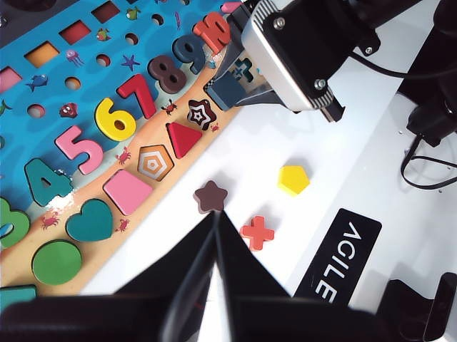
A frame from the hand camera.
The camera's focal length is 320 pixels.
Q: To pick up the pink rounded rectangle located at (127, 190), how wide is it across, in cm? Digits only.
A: 3.6
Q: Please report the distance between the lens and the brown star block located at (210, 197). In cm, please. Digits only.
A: 33.4
